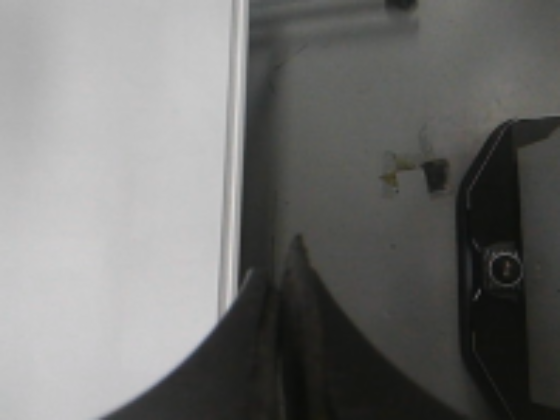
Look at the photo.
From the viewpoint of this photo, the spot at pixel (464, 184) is 965 mm away.
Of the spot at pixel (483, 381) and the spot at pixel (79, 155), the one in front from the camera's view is the spot at pixel (79, 155).
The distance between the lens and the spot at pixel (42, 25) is 353 mm.
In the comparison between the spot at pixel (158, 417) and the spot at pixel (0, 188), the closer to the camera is the spot at pixel (158, 417).
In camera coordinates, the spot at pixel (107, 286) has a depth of 353 mm.
